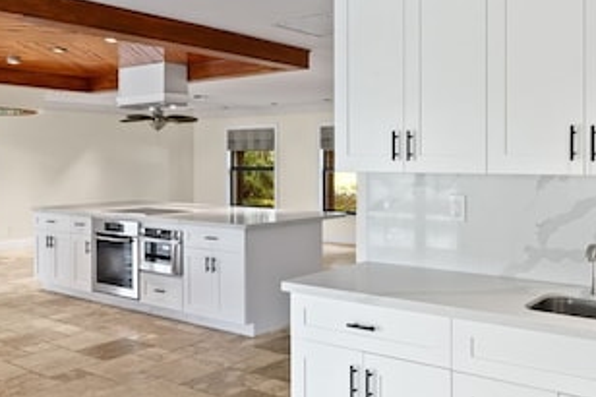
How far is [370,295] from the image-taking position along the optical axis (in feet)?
8.53

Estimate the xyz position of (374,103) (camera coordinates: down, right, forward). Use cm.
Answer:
(-45, 37, 299)

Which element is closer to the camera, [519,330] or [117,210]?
[519,330]

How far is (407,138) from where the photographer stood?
2.88m

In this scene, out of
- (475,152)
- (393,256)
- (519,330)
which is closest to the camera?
(519,330)

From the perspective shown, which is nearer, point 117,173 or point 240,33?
point 240,33

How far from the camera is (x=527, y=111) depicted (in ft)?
8.20

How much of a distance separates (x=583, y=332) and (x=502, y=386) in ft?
1.25

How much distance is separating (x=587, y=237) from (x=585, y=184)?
22 centimetres

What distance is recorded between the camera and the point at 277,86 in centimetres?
762

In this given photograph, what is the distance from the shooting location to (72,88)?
7664 millimetres

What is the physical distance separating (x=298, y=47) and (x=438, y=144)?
3.11 m

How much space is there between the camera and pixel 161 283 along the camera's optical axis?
6.27 metres

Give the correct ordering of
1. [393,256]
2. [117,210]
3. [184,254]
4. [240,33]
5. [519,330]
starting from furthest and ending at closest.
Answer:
1. [117,210]
2. [184,254]
3. [240,33]
4. [393,256]
5. [519,330]

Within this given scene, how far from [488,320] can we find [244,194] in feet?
35.4

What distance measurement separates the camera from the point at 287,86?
25.2 ft

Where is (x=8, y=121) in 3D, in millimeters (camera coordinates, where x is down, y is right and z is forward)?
(-1261, -4518, 10817)

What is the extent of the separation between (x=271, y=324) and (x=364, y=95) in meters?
3.18

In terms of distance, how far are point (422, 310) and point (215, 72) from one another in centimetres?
459

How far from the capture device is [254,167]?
41.4 feet

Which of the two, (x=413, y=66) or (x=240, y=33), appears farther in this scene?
(x=240, y=33)

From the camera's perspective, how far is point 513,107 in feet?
8.32

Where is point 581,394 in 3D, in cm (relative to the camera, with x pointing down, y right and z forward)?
(64, 94, 206)
